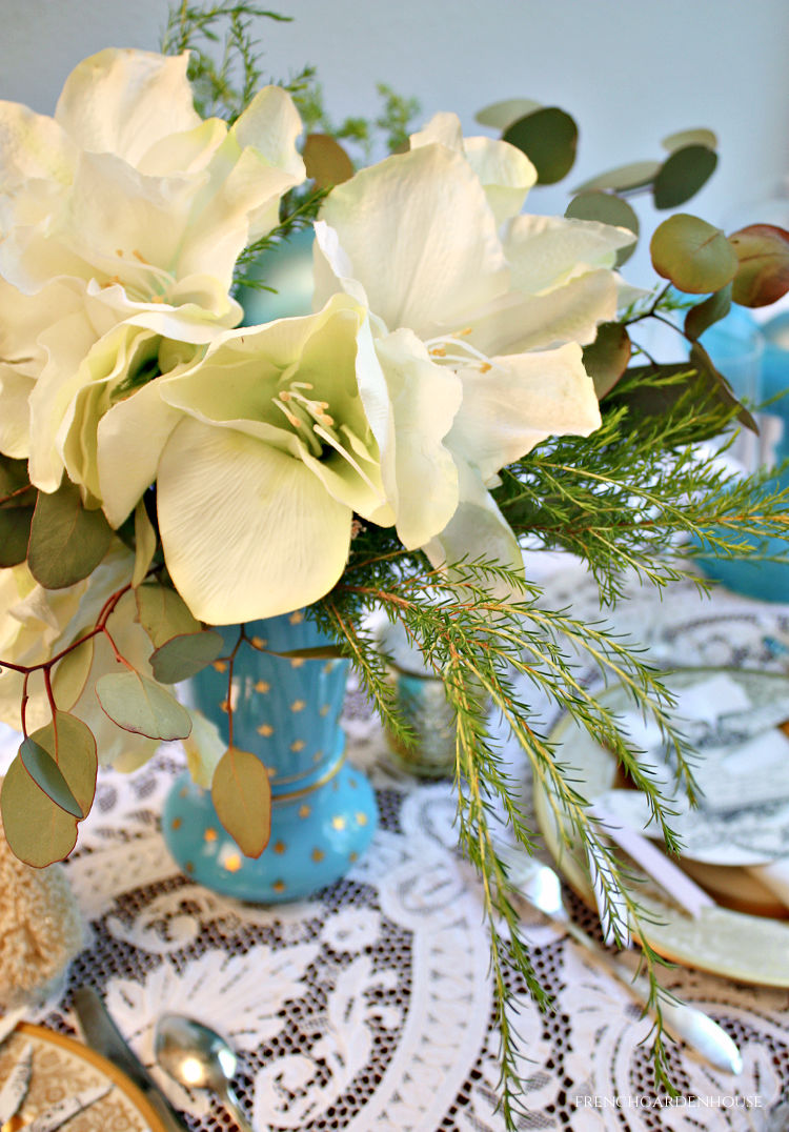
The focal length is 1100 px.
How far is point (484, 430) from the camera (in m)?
0.415
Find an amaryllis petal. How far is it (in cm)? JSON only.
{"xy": [419, 437], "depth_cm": 38.8}
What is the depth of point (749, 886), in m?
0.559
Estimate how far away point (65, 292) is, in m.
0.398
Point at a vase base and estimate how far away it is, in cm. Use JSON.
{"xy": [288, 848], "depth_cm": 56.9}
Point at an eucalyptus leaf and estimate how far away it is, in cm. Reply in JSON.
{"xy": [243, 800], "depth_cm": 42.7}
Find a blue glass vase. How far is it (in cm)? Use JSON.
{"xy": [291, 762], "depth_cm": 56.2}
